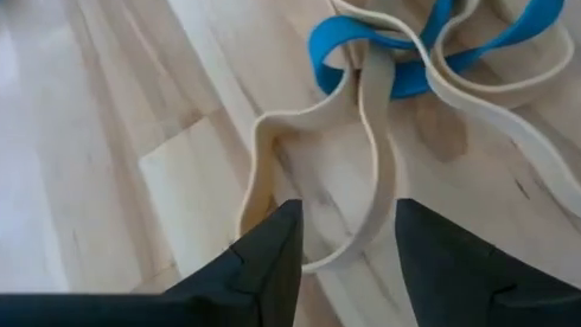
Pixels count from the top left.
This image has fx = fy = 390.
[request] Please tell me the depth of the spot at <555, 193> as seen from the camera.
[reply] 0.12 meters, roughly.
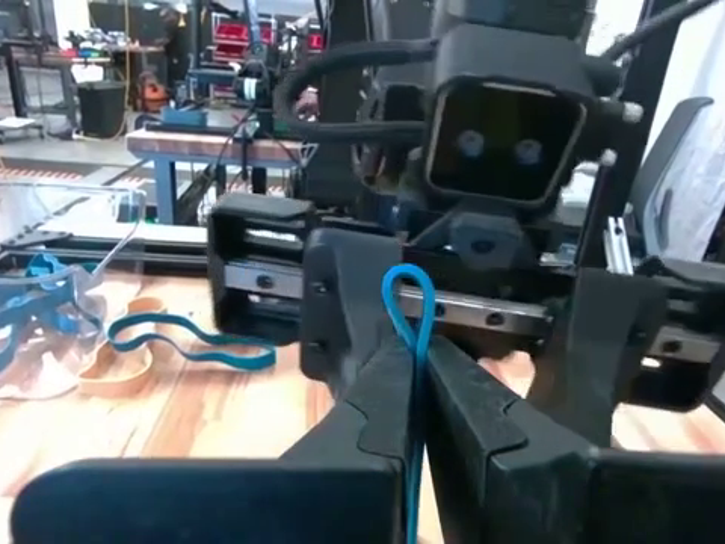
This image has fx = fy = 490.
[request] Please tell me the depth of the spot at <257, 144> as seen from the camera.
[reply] 1.50 meters, roughly.
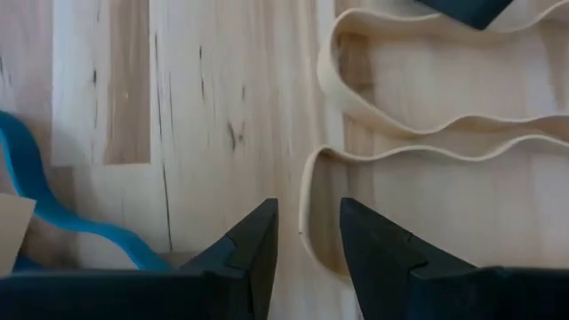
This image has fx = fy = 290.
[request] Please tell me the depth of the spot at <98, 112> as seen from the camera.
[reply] 0.13 meters, roughly.
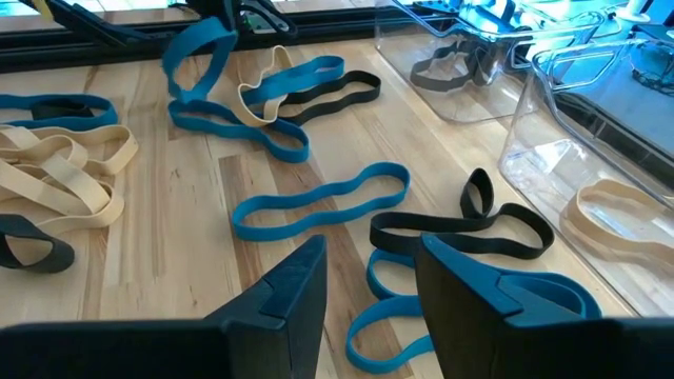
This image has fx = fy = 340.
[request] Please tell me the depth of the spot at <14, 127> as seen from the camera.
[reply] 0.30 meters, roughly.
